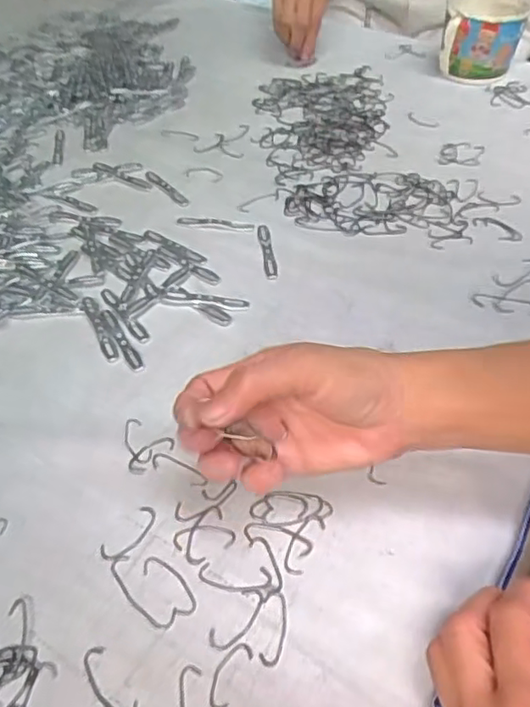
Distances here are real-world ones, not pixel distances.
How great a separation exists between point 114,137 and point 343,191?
26.1cm

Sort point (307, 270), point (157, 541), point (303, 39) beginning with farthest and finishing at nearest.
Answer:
point (303, 39)
point (307, 270)
point (157, 541)

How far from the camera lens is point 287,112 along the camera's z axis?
0.69m

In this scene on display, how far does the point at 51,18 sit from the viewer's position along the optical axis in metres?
0.90

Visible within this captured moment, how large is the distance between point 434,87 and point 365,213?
0.913 feet

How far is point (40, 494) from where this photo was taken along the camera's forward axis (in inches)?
14.97

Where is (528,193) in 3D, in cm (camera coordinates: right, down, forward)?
(24.5, -14.8, 57.9)

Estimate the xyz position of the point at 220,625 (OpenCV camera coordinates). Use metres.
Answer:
(-0.023, 0.142, 0.325)

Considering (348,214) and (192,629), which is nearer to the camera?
(192,629)

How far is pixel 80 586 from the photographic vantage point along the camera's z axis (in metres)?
0.34

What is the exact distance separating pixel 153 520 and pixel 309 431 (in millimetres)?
115

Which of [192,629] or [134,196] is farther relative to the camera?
[134,196]

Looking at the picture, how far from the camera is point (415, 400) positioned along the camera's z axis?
296 mm

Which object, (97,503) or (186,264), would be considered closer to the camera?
(97,503)

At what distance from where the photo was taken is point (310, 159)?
63.0cm

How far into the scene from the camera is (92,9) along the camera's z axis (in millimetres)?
903

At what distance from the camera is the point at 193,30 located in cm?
83.9

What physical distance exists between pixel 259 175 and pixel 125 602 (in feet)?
1.39

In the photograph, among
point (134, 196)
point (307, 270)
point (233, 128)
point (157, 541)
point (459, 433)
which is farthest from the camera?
point (233, 128)

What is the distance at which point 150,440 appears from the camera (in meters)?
0.40

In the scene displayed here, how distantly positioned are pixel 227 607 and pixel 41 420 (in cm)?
18.0

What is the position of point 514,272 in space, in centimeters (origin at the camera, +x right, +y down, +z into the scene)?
(20.3, -6.6, 50.7)

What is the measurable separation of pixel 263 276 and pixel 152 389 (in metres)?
0.14
